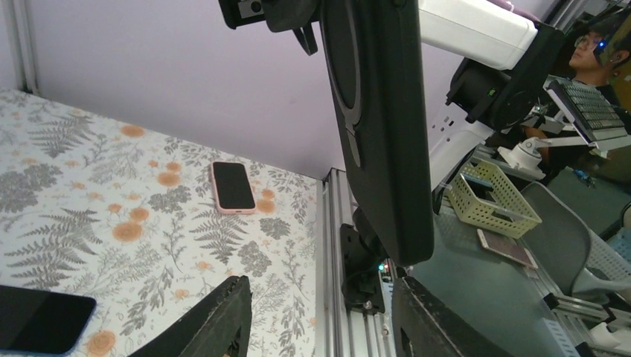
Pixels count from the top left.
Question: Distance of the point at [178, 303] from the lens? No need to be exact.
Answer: Depth: 45 cm.

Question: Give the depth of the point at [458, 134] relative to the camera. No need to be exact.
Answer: Around 44 cm.

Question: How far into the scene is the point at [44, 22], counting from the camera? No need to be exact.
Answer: About 65 cm.

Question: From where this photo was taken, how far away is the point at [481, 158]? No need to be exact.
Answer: Approximately 112 cm.

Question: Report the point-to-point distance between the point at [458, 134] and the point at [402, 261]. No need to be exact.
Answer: Around 38 cm.

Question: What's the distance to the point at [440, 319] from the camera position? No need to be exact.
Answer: Roughly 6 cm.

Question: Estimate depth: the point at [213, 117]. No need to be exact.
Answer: 78 cm or so.

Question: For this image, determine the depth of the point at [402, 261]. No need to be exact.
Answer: Depth: 10 cm.

